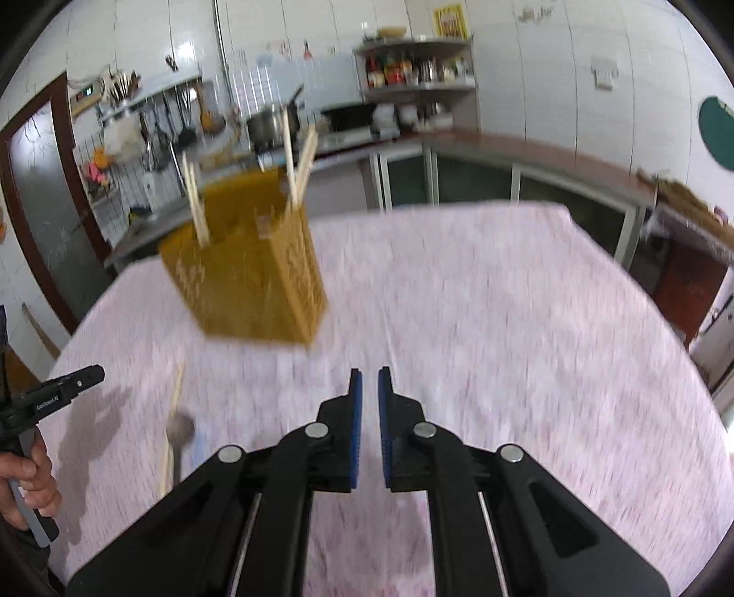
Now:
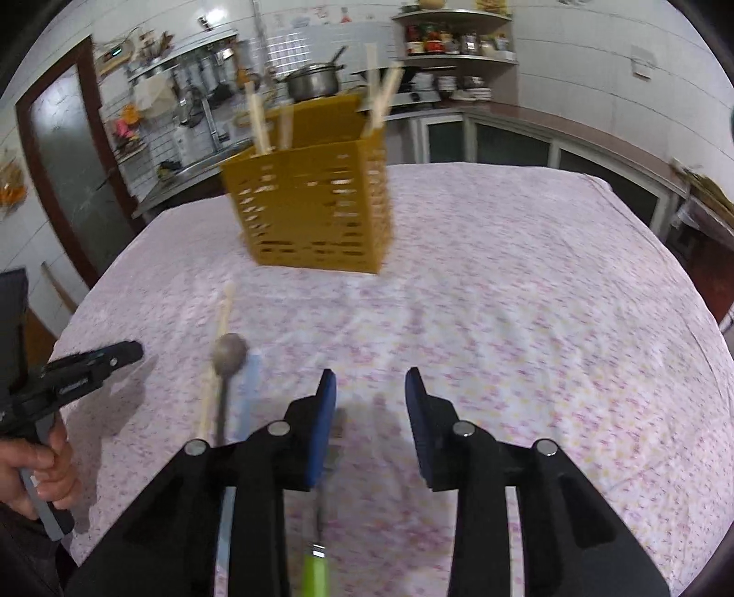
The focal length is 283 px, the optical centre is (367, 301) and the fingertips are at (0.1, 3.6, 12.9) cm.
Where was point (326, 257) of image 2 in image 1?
[262, 333]
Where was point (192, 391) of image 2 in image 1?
[153, 457]
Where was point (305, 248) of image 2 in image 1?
[242, 325]
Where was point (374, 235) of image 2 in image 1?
[299, 314]
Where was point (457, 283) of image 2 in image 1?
[384, 357]
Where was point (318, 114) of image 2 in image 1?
[245, 194]
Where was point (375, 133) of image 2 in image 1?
[293, 217]
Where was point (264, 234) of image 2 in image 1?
[206, 312]
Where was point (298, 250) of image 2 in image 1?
[237, 326]
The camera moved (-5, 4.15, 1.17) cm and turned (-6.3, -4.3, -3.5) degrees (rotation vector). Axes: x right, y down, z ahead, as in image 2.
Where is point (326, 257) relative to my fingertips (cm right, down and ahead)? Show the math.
In image 1: (262, 333)
Lens distortion: too large to triangulate
Estimated depth ≈ 27.8 cm
Right of the camera = (x - centre x) * depth / focal length = (326 - 367) * 27.8 / 283 = -4.0 cm
Down from the camera = (y - centre y) * depth / focal length = (257 - 301) * 27.8 / 283 = -4.3 cm
From the fingertips = (right, down, depth) - fingertips = (-4.0, -4.3, 27.8) - (0.1, 3.6, 12.9) = (-4.1, -7.9, 14.9) cm
Between the fingers? no
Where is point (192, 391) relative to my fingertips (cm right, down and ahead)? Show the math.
In image 1: (153, 457)
Lens distortion: too large to triangulate
Estimated depth ≈ 20.1 cm
Right of the camera ≈ -15.1 cm
Down from the camera ≈ 7.8 cm
From the fingertips = (right, down, depth) - fingertips = (-15.1, 7.8, 20.1) - (0.1, 3.6, 12.9) = (-15.2, 4.2, 7.2) cm
Between the fingers? no
